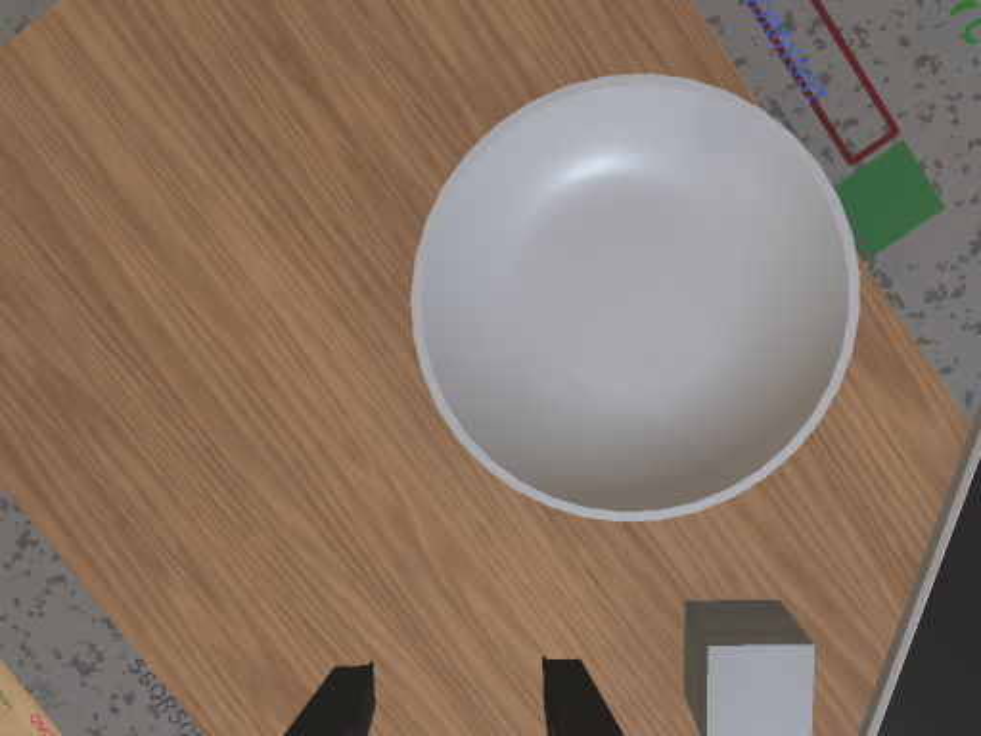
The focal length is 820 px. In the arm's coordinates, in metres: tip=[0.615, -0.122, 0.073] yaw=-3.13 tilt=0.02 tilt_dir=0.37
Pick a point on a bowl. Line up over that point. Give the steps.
Bowl: at (635, 298)
Where the gripper would land: (476, 524)
Gap right in the picture ~ 0.053 m
Gap up in the picture ~ 0.073 m
Picture right, in the arm's axes = (cos(yaw), sin(yaw)) = (cos(-3.13), sin(-3.13)) = (-1.000, -0.012)
Picture up, in the arm's axes = (-sin(yaw), cos(yaw)) = (0.012, -1.000)
Move = gap right * picture right + gap up * picture up = 0.053 * (-1.000, -0.012) + 0.073 * (0.012, -1.000) = (-0.052, -0.074) m
Target = tip + move = (0.615, -0.122) + (-0.052, -0.074) = (0.563, -0.196) m
Length of the move = sqrt((-0.052)**2 + (-0.074)**2) = 0.090 m
Already lined up (within 0.02 m)? 0.090 >= 0.02, so no
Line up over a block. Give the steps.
Block: at (748, 669)
Where the gripper would land: (476, 524)
Gap right in the picture ~ 0.081 m
Gap up in the picture ~ -0.036 m
Picture right, in the arm's axes = (cos(yaw), sin(yaw)) = (cos(-3.13), sin(-3.13)) = (-1.000, -0.012)
Picture up, in the arm's axes = (-sin(yaw), cos(yaw)) = (0.012, -1.000)
Move = gap right * picture right + gap up * picture up = 0.081 * (-1.000, -0.012) + (-0.036) * (0.012, -1.000) = (-0.081, 0.035) m
Target = tip + move = (0.615, -0.122) + (-0.081, 0.035) = (0.534, -0.087) m
Length of the move = sqrt((-0.081)**2 + 0.035**2) = 0.088 m
Already lined up (within 0.02 m)? 0.088 >= 0.02, so no
